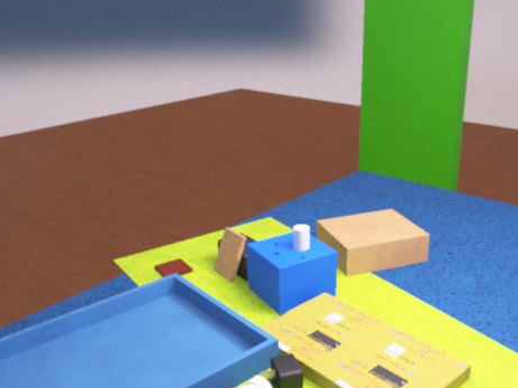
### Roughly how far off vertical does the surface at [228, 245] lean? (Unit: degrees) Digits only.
22

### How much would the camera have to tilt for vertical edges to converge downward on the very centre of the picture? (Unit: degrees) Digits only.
70

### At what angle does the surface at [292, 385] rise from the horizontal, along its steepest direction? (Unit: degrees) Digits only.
90

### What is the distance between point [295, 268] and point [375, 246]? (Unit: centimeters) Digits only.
17.8

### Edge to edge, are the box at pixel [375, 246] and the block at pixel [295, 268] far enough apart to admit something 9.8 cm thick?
No

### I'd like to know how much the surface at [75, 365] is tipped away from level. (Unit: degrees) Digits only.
0

